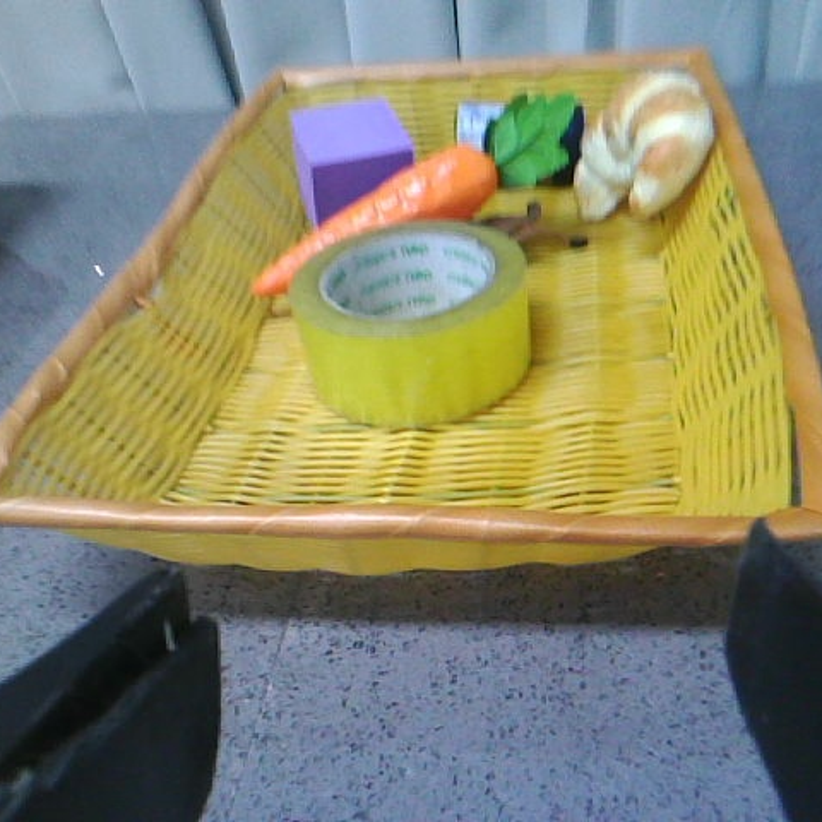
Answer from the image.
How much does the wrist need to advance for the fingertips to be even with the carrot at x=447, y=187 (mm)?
Around 350 mm to go.
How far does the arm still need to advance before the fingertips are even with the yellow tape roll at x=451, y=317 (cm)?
24.6 cm more.
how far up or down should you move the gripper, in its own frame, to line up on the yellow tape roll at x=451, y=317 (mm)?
It's 25 mm down.
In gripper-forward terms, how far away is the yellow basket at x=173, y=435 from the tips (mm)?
240 mm ahead.
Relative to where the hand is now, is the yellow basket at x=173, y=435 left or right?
It's left for the yellow basket at x=173, y=435.
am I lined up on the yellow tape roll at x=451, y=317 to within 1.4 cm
No.
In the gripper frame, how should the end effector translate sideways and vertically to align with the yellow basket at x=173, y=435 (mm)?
The gripper should go 125 mm left and 77 mm down.
